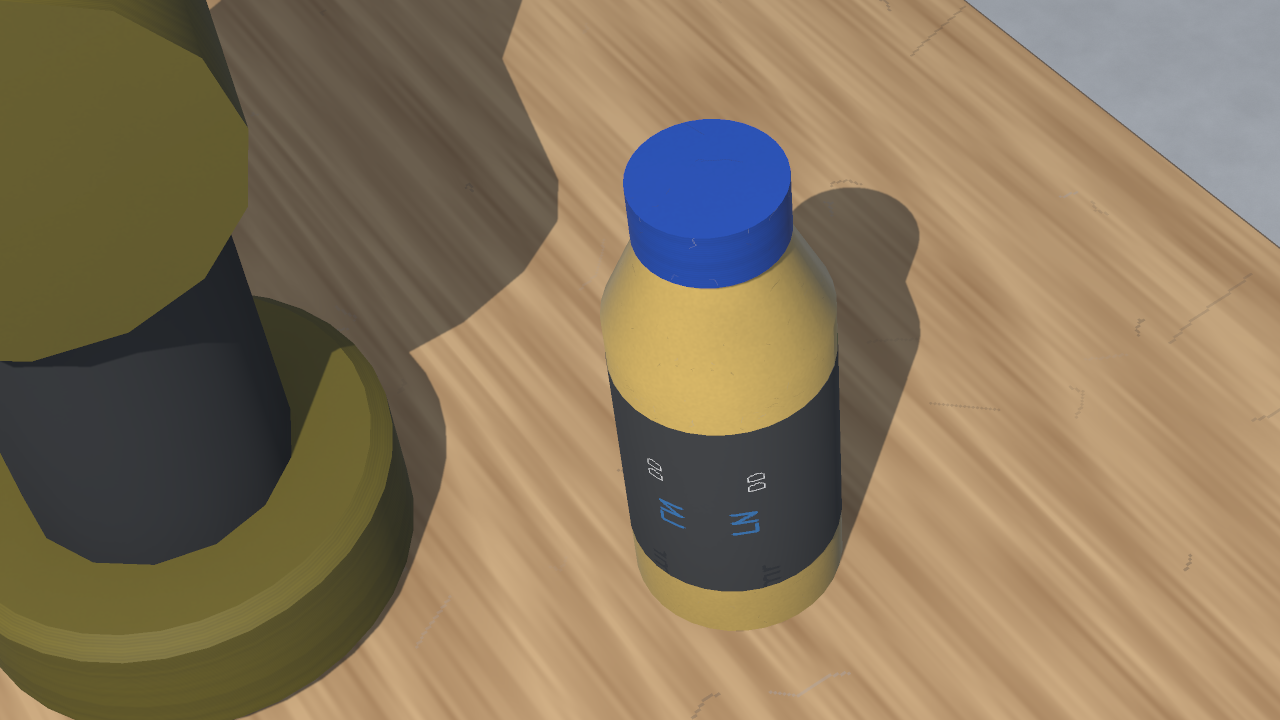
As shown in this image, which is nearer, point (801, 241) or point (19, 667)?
point (801, 241)

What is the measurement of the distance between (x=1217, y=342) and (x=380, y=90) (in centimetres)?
22.8

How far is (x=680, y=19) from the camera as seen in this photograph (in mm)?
578

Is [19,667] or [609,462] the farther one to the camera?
[609,462]

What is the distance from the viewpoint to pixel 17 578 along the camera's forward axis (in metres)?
0.432

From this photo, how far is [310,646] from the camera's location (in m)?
0.439

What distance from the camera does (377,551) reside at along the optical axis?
1.464ft

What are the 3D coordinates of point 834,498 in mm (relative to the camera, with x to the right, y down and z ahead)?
(40, 28, 437)

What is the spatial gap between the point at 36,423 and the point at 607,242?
171 mm

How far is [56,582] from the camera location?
1.413 ft

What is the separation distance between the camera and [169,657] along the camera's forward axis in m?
0.421

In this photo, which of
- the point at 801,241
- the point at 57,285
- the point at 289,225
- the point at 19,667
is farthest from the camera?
the point at 289,225

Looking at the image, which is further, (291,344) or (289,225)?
(289,225)

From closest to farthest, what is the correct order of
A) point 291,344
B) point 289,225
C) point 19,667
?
1. point 19,667
2. point 291,344
3. point 289,225

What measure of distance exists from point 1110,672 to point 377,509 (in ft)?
0.507

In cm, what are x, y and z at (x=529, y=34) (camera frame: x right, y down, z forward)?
(-3.0, -8.9, 58.0)

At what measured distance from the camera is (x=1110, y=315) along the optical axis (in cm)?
49.8

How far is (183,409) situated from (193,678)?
0.060 meters

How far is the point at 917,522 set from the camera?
1.524 ft

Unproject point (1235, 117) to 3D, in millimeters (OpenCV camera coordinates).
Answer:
(463, -189, 1654)

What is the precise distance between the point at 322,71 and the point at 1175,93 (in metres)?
1.218

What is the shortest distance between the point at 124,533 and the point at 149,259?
0.288ft

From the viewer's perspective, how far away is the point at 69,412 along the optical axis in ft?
1.293
